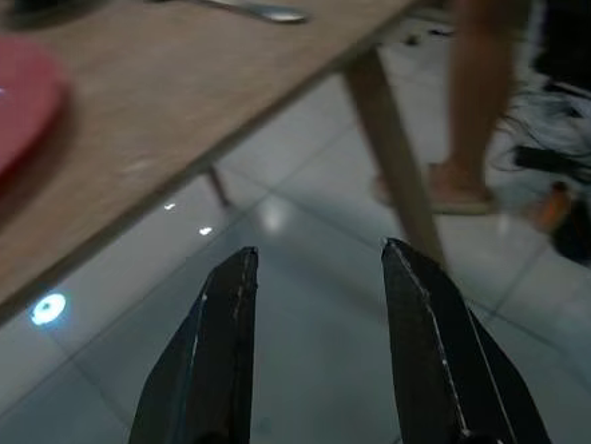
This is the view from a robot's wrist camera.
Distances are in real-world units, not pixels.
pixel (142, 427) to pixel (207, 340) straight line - 0.6 in.
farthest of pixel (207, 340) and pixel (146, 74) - Pixel (146, 74).
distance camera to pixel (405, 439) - 3.4 in.
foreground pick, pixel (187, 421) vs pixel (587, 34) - Pixel (187, 421).
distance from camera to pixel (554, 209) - 43.4 in.
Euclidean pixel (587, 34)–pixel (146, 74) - 30.9 in.
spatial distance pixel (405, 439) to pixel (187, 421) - 1.5 in.
